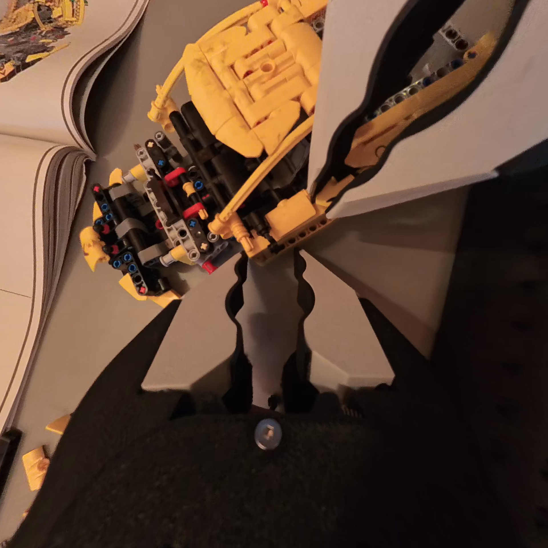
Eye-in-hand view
How far away does the point at <266, 351> sit from the point where this was shot? Tell me briefly.

152 mm.

Say the depth of the point at <378, 173>. Answer in a sentence.

I'd say 76 mm.

State how much farther from the camera the point at <258, 297> is than the point at <162, 324>. Tell me briefly.

75 mm more distance.

